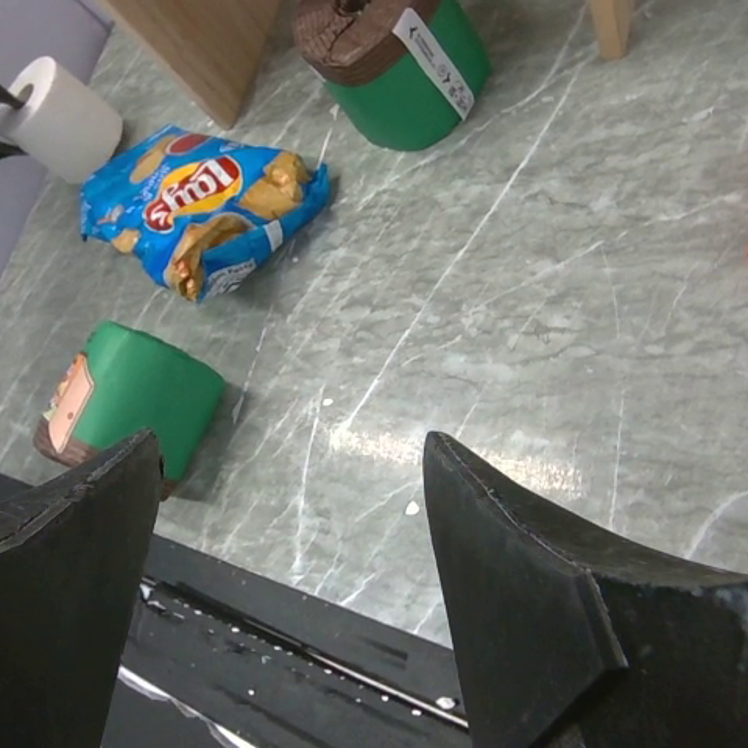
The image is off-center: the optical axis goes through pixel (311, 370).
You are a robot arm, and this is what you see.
Locate the green roll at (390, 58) relative to the gripper fingertips. Express the answer as x, y, z in meters on the camera axes x right, y down, z forward.
=> (0.060, -0.236, 0.274)
